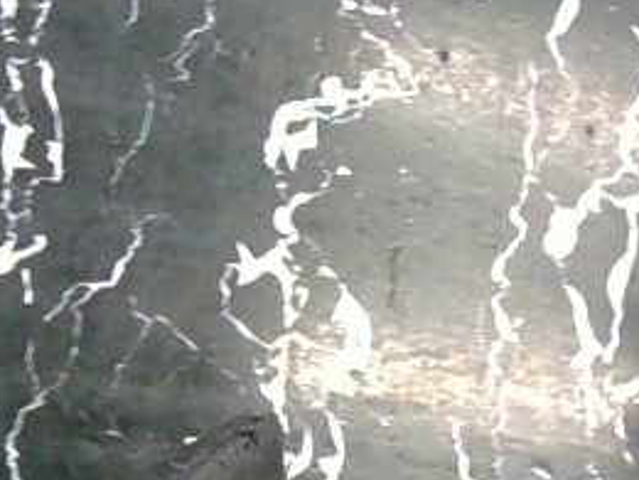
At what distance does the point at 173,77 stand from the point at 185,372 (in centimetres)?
10.6

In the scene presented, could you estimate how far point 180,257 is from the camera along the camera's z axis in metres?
0.386

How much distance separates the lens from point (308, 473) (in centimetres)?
36.9

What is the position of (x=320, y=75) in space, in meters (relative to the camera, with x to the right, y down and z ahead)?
(0.003, -0.060, 0.409)

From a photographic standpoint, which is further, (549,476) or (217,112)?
(217,112)

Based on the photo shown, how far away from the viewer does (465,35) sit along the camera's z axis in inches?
16.52

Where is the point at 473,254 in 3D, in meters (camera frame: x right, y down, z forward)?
(0.058, 0.005, 0.395)

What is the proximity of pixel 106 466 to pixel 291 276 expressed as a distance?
0.286 ft

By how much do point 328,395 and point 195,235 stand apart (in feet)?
0.235

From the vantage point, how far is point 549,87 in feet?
1.369

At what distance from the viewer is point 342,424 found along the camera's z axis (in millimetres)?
374

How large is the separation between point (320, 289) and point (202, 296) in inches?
1.57

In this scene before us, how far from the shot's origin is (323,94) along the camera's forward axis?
407 mm

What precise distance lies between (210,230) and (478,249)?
0.095 meters

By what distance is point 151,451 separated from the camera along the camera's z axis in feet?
1.202

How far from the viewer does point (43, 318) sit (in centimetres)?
37.6

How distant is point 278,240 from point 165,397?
6.6 centimetres

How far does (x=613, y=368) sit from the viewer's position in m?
0.388

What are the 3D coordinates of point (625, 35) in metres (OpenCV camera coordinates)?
(0.125, -0.084, 0.427)
